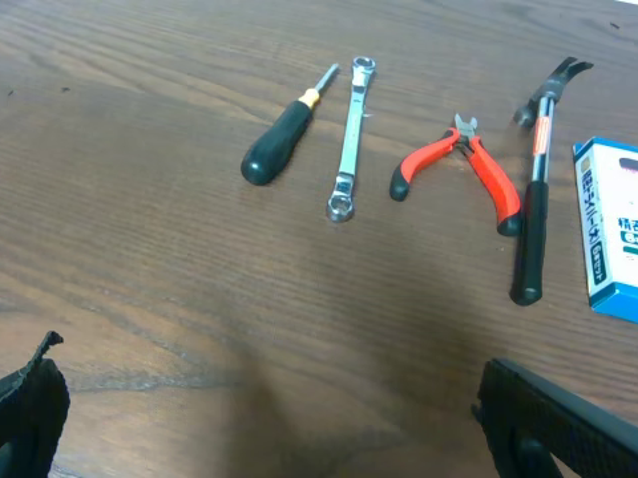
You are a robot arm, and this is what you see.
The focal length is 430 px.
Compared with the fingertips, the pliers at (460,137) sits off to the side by 13.5 centimeters right.
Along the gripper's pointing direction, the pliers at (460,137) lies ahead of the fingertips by 23.7 centimeters.
